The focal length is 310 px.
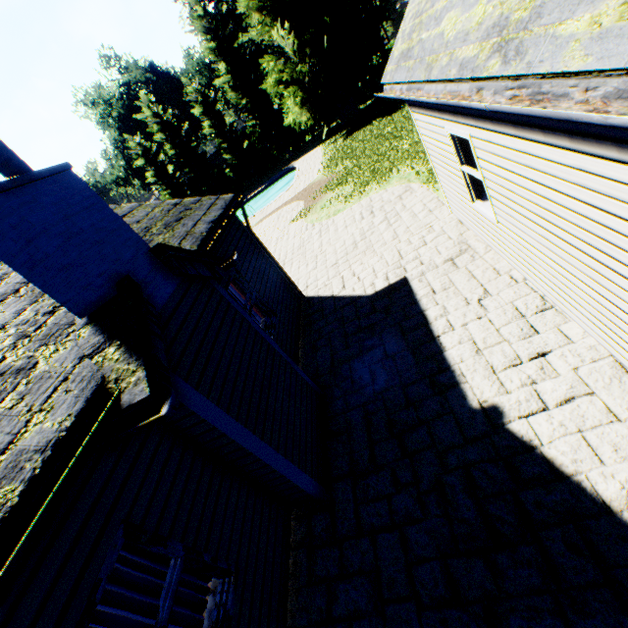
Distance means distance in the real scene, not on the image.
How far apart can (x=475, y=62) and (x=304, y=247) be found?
9.91 m

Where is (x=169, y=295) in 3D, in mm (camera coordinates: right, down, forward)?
(-1764, -221, 3826)

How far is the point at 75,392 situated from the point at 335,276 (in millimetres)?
7478

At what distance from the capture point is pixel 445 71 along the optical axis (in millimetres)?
3758

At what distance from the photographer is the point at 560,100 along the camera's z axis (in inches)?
84.8

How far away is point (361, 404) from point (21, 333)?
4.75 m

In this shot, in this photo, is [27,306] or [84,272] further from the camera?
[27,306]

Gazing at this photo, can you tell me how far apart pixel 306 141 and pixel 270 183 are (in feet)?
38.2

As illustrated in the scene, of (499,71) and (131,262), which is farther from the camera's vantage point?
(131,262)

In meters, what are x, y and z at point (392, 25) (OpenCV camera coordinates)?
(18.51, -67.70, 73.56)

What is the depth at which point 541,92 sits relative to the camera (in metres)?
2.34

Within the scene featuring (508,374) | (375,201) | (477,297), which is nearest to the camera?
(508,374)

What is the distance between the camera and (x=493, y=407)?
4.24 metres

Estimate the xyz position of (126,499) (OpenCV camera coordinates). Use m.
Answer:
(-1.76, 1.74, 2.94)

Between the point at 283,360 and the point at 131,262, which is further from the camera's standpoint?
the point at 283,360

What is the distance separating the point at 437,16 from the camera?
15.0 feet

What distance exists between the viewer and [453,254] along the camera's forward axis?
7.02 m

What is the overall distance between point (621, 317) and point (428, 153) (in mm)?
5673

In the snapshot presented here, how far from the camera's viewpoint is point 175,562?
344 centimetres

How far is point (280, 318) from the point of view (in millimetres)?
7730

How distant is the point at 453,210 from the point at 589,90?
6383mm

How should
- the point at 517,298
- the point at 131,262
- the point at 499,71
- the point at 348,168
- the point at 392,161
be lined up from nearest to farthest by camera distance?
the point at 499,71 → the point at 131,262 → the point at 517,298 → the point at 392,161 → the point at 348,168

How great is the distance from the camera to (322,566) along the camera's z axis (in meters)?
4.06
